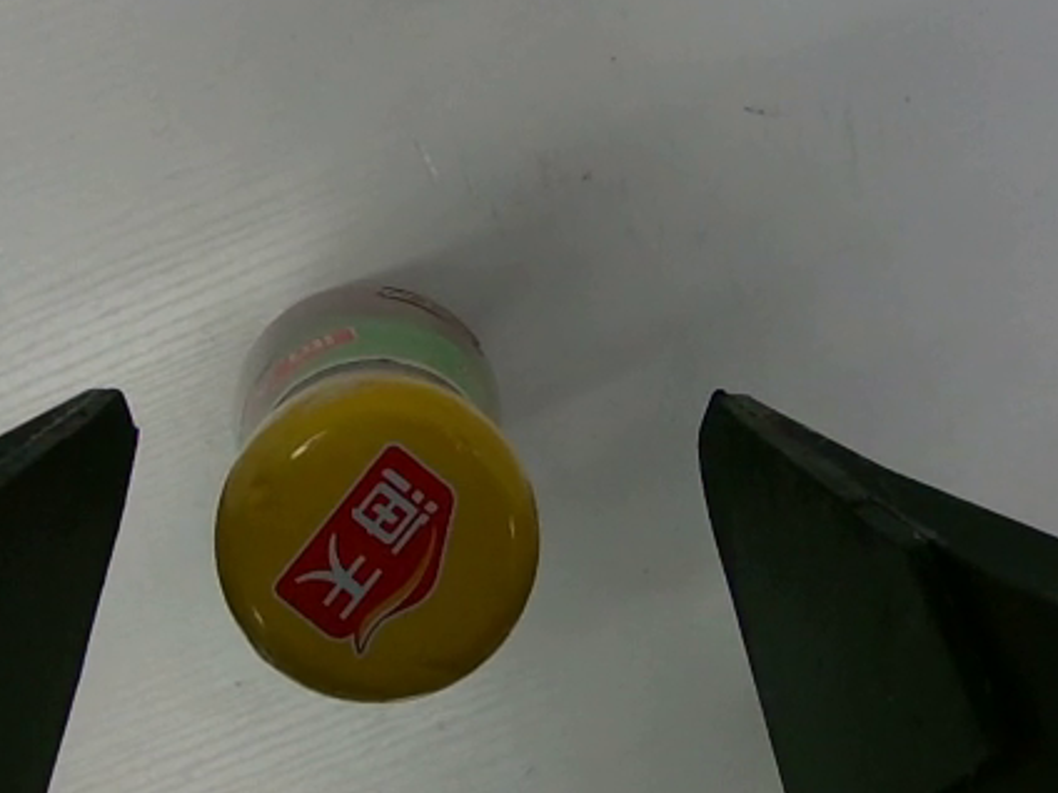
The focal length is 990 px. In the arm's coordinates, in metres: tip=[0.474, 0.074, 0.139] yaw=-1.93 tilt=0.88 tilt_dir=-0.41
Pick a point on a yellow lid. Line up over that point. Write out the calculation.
Yellow lid: pixel (378, 542)
Spot straight below the gripper: (410, 412)
Offset right in the picture ≈ -0.006 m
Offset up in the picture ≈ -0.007 m
Picture right, in the arm's axes = (cos(yaw), sin(yaw)) = (cos(-1.93), sin(-1.93)) = (-0.352, -0.936)
Picture up, in the arm's axes = (-sin(yaw), cos(yaw)) = (0.936, -0.352)
Move = offset right * picture right + offset up * picture up = -0.006 * (-0.352, -0.936) + (-0.007) * (0.936, -0.352) = (-0.004, 0.008) m
Goal = tip + move = (0.474, 0.074) + (-0.004, 0.008) = (0.470, 0.082) m
Length of the move = sqrt((-0.004)^2 + 0.008^2) = 0.009 m
Already lined up (within 0.02 m)? 0.009 < 0.02, so yes
